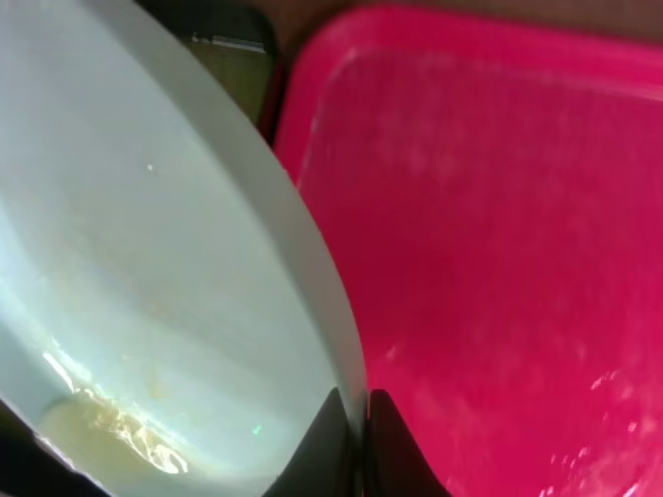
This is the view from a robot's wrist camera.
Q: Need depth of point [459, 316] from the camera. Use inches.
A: Estimated at 9 inches.
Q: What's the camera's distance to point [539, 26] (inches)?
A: I'd say 9 inches.
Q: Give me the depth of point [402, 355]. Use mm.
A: I'd estimate 234 millimeters.
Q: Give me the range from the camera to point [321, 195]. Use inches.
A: Close to 10 inches.
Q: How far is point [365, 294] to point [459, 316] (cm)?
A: Close to 5 centimeters.
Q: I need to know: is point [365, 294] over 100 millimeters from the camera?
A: yes
